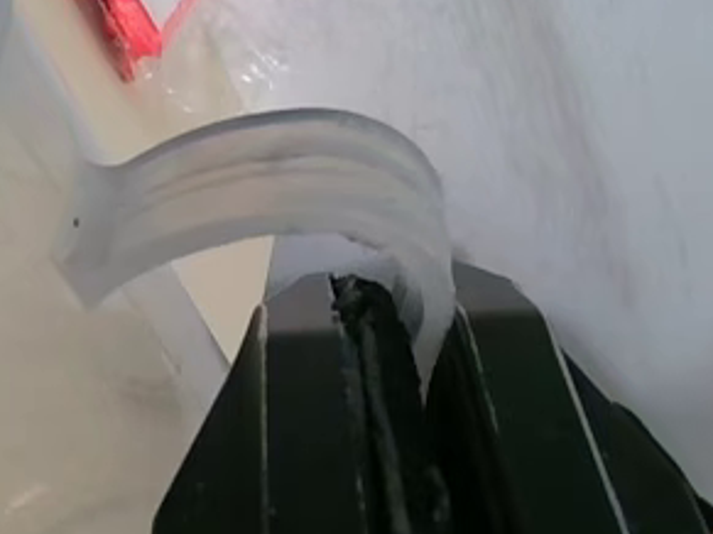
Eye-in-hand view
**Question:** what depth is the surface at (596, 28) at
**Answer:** 0.811 m

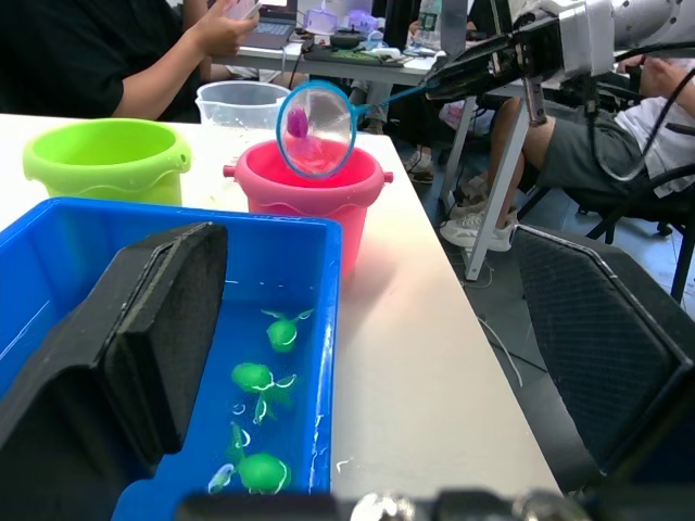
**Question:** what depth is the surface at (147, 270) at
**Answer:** 0.066 m

